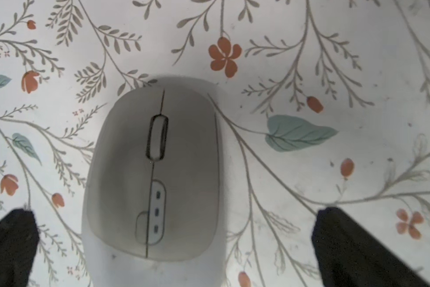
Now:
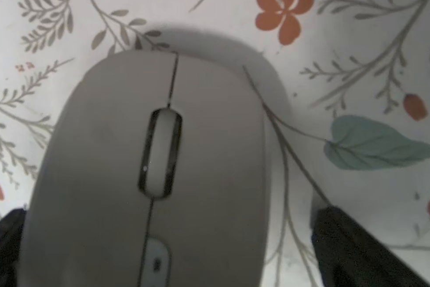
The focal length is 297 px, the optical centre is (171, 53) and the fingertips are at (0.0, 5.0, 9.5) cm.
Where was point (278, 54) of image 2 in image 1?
[226, 83]
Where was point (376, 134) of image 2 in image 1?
[295, 125]
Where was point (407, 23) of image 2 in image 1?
[297, 55]
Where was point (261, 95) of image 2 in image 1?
[220, 110]
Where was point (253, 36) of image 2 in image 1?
[211, 74]
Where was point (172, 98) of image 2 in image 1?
[162, 109]
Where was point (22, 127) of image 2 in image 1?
[76, 152]
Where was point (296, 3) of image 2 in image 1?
[232, 52]
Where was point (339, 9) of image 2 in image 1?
[256, 52]
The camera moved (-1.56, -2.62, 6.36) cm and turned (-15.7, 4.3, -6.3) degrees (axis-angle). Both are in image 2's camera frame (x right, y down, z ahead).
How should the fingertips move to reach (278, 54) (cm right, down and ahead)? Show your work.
Same point in image 1: (226, 83)
Lens distortion: small
With the camera's turn undone = (226, 83) rotated by (15.7, -4.3, 6.3) degrees = (204, 6)
Disparity in x = 204 - 278 = -74 px
Pixels from centre = 204 - 171 = 33 px
Depth = (focal length * move right - pixels from centre * move ahead) / disparity = (297 * (-1.56) - 33 * 6.36) / (-74) = (-463.32 - 209.88) / (-74) = -673.2 / (-74) = 9.1 cm
Right of the camera = (x - centre x) * depth / focal length = (278 - 171) * 9.1 / 297 = 3.3 cm
Down from the camera = (y - centre y) * depth / focal length = (54 - 53) * 9.1 / 297 = 0.0 cm
Offset = (right, down, depth) - fingertips = (3.3, 0.0, 9.1) - (0.0, 5.0, 9.5) = (3.3, -5.0, -0.4) cm
Between the fingers? no
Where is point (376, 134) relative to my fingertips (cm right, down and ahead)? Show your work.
Same point in image 1: (295, 125)
Lens distortion: small
With the camera's turn undone = (295, 125) rotated by (15.7, -4.3, 6.3) degrees = (262, 53)
Disparity in x = 262 - 376 = -114 px
Pixels from centre = 262 - 171 = 91 px
Depth = (focal length * move right - pixels from centre * move ahead) / disparity = (297 * (-1.56) - 91 * 6.36) / (-114) = (-463.32 - 578.76) / (-114) = -1042.08 / (-114) = 9.1 cm
Right of the camera ~ 6.3 cm
Down from the camera ~ 2.3 cm
Offset = (right, down, depth) - fingertips = (6.3, 2.3, 9.1) - (0.0, 5.0, 9.5) = (6.3, -2.7, -0.4) cm
Between the fingers? no
